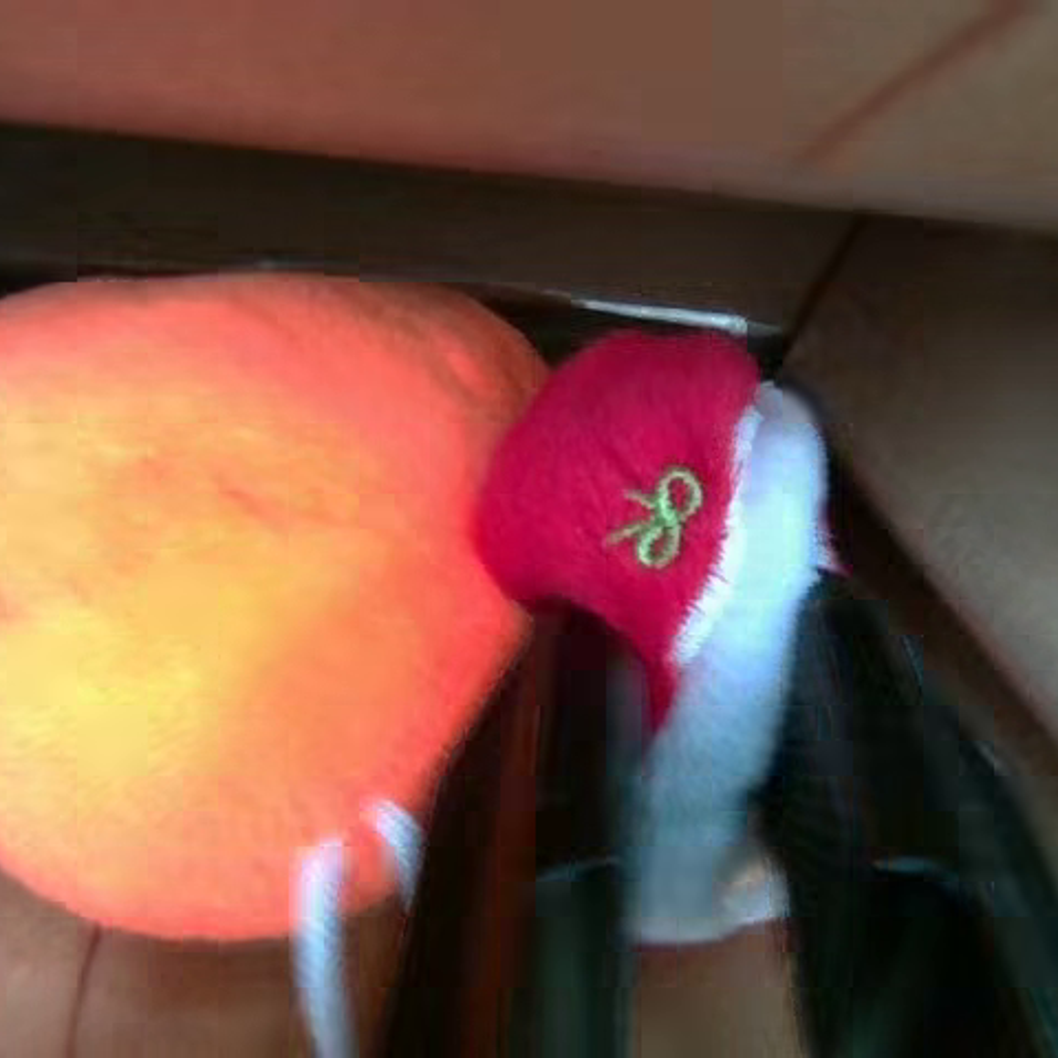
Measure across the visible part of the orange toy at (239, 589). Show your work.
Real size ≈ 7.6 cm
Edge pixels: (239, 278), (239, 937)
Size in pixels = 937 - 278 = 659 px
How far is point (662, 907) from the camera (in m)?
0.082
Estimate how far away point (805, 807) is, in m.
0.072
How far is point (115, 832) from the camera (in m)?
0.091
